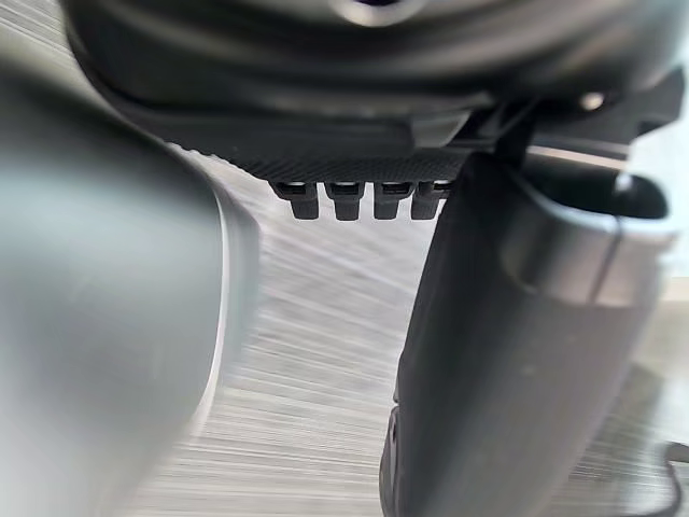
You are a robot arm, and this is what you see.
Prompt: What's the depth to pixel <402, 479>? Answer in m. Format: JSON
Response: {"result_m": 0.069}

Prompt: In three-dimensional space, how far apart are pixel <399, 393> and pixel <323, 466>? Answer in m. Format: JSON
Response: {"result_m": 0.758}

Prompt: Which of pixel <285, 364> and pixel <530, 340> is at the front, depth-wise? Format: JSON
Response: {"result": "pixel <530, 340>"}

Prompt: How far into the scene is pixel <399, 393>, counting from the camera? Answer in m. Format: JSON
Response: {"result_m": 0.072}

